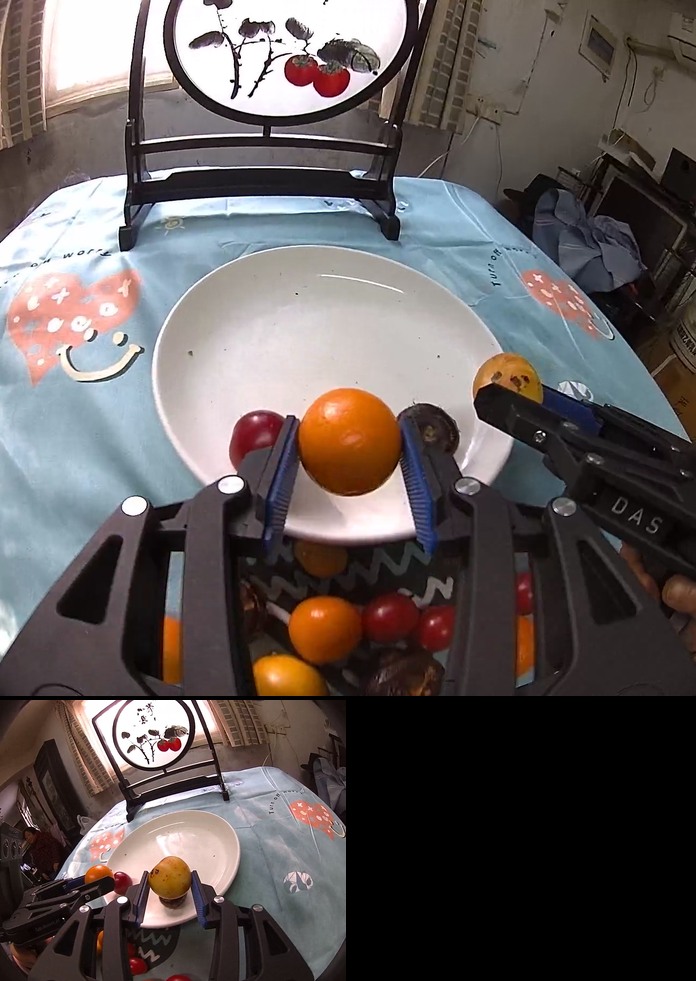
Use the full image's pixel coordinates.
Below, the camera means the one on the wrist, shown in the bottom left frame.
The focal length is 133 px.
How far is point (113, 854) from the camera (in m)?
0.281
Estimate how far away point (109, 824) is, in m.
0.525
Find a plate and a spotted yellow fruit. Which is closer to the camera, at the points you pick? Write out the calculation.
Plate: at (184, 838), depth ≈ 27.8 cm
Spotted yellow fruit: at (170, 877), depth ≈ 10.3 cm
Depths: 10.3 < 27.8
Closer to the camera: spotted yellow fruit
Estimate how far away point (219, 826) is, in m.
0.239
